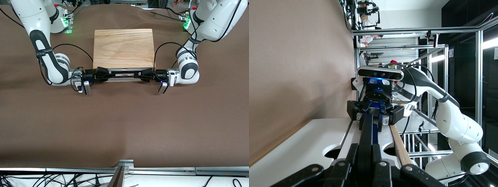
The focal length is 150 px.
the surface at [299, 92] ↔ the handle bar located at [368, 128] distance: 23 cm.
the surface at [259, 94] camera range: 22 cm.
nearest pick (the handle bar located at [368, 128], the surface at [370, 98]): The handle bar located at [368, 128].
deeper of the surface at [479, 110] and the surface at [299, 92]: The surface at [479, 110].
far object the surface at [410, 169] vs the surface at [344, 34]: The surface at [344, 34].
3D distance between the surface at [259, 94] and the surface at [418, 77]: 46 cm.
